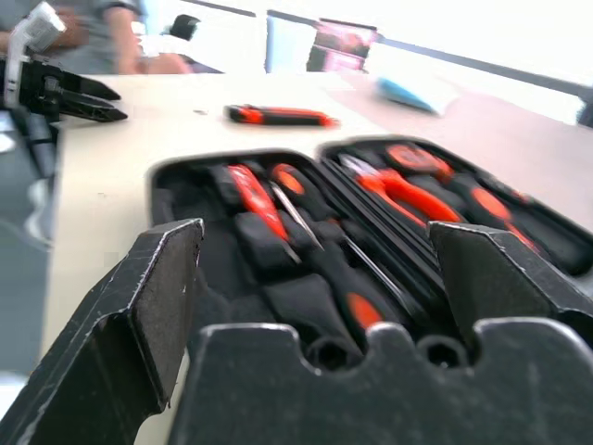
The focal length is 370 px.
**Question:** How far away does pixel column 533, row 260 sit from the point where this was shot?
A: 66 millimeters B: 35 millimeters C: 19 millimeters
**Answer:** A

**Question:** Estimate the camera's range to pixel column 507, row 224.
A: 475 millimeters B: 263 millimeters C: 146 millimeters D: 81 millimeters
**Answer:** B

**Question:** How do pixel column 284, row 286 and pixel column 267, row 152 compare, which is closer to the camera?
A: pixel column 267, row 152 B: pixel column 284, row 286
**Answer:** B

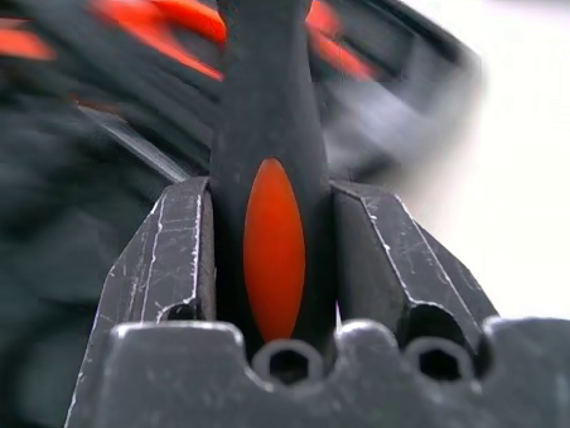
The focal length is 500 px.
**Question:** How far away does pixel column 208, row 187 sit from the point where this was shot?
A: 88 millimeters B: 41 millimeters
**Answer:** A

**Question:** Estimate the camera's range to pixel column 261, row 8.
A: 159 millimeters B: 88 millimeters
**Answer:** B

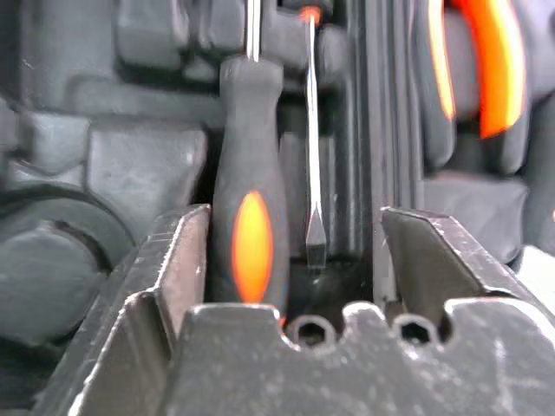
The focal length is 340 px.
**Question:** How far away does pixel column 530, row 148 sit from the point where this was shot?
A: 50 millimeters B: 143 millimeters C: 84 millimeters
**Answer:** B

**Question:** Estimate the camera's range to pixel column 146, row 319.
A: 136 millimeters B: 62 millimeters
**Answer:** B

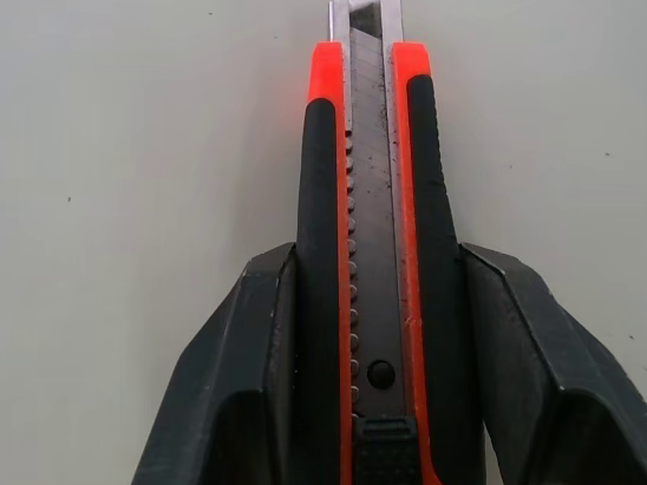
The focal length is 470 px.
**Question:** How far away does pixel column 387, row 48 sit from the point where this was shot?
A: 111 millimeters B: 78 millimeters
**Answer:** A

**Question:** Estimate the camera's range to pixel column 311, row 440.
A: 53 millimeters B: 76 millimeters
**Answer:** B

